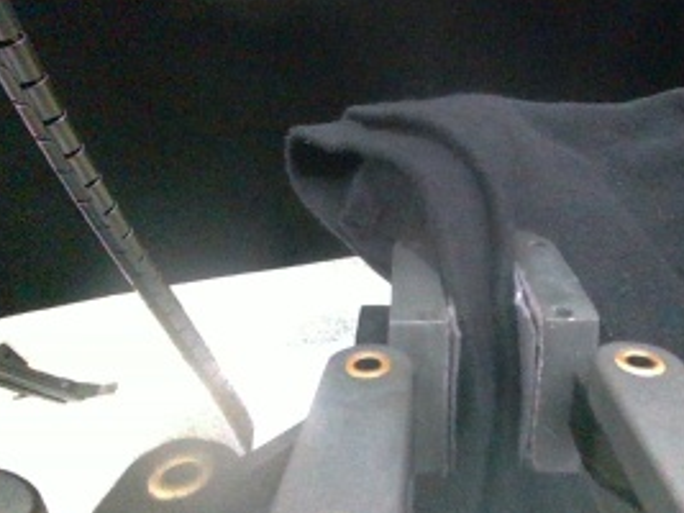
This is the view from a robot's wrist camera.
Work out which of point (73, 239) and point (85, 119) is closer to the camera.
Point (85, 119).

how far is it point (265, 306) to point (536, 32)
Around 810 millimeters.

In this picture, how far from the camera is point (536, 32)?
Around 994 millimeters.

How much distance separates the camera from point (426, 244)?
Around 121 millimeters.

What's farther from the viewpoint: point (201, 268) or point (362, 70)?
Point (201, 268).

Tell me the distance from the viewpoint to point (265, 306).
Around 1294 millimeters.

